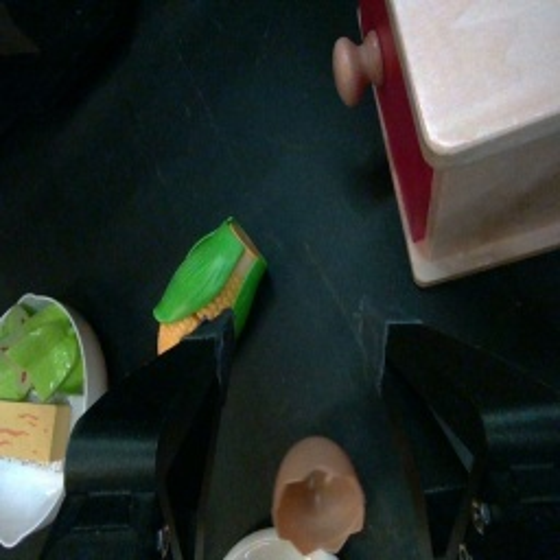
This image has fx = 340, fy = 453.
Does point [491, 31] or point [40, 232] sit farther from the camera? Answer in a sentence.
=> The farther one is point [40, 232].
between point [189, 497] and point [274, 248] which is further from camera
Answer in a sentence.
=> I'd go with point [274, 248].
How far is point [364, 180] from me, looking through this camera? Answer in a sentence.
=> I'd say 206 millimetres.
